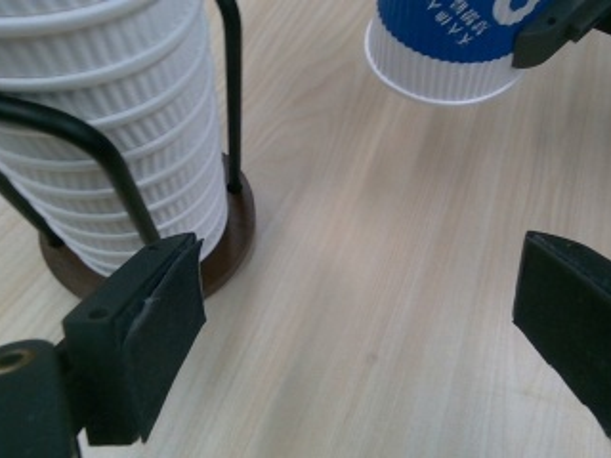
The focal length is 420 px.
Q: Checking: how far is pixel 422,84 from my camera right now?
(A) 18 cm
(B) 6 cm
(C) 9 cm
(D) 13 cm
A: (A) 18 cm
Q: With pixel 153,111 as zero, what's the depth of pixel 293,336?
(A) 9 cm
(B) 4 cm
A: (A) 9 cm
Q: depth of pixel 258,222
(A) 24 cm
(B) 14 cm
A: (A) 24 cm
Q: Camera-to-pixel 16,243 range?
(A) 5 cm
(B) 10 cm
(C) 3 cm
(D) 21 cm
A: (D) 21 cm
